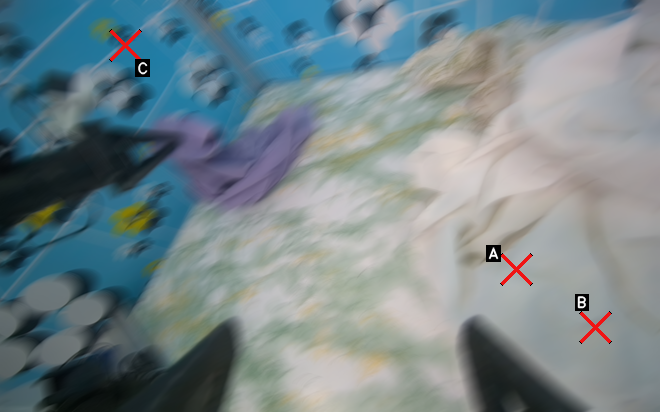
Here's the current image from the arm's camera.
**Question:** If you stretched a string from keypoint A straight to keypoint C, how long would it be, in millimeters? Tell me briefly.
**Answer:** Taking depth into account, keypoint A and keypoint C are 861 mm apart.

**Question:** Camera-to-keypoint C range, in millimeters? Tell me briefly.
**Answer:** Along the camera's viewing axis, keypoint C is 554 mm out.

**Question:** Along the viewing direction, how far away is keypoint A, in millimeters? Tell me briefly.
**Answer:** From where the picture was taken, keypoint A is about 173 mm away.

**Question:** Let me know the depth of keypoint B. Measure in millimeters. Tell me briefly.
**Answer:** Measured from the camera, keypoint B is 151 mm away.

